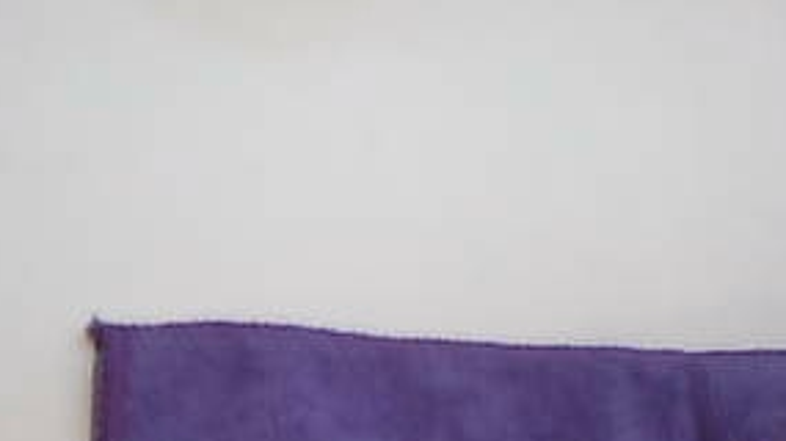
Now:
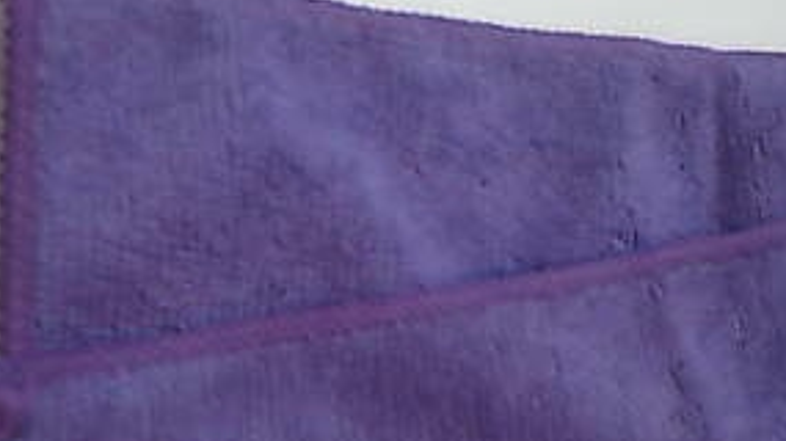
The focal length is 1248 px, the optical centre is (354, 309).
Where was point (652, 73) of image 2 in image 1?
[631, 374]
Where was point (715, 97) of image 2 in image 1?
[689, 392]
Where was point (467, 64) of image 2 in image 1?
[472, 376]
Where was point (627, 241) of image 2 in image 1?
out of view
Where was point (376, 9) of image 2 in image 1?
[394, 337]
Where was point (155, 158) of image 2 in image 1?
out of view
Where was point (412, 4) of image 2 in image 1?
[425, 330]
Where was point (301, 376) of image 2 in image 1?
out of view
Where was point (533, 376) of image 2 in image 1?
out of view
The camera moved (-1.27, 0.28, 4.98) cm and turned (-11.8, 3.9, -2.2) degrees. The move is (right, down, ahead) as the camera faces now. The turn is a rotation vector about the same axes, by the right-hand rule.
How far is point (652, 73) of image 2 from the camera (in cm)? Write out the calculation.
Match in image 1: (631, 374)
Lens distortion: small
Corrected for the turn = (631, 374) rotated by (11.8, -3.9, 2.2) degrees = (547, 125)
Disparity in x = 547 − 652 = -105 px
Pixels from centre = 547 − 354 = 193 px
Depth = (focal length × move right − pixels from centre × move ahead) ÷ disparity = (1248 × (-1.27) − 193 × 4.98) ÷ (-105) = (-1584.96 − 961.14) ÷ (-105) = -2546.1 ÷ (-105) = 24.2 cm
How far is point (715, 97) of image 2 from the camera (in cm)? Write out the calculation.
Match in image 1: (689, 392)
Lens distortion: small
Corrected for the turn = (689, 392) rotated by (11.8, -3.9, 2.2) degrees = (603, 146)
Disparity in x = 603 − 715 = -112 px
Pixels from centre = 603 − 354 = 249 px
Depth = (focal length × move right − pixels from centre × move ahead) ÷ disparity = (1248 × (-1.27) − 249 × 4.98) ÷ (-112) = (-1584.96 − 1240.02) ÷ (-112) = -2824.98 ÷ (-112) = 25.2 cm
